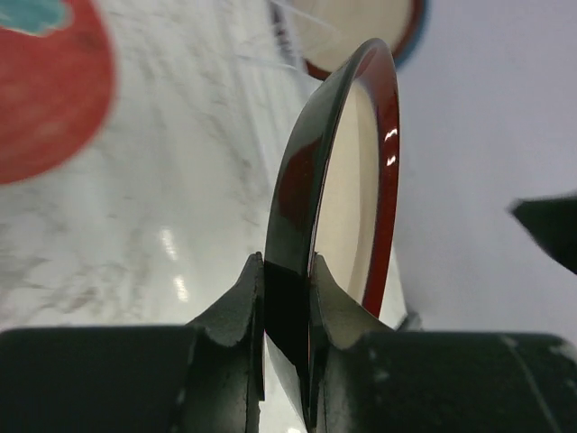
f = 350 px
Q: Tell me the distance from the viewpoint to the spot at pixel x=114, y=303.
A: 0.291 metres
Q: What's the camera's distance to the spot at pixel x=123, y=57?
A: 0.327 metres
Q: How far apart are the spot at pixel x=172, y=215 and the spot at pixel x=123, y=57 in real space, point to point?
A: 0.154 metres
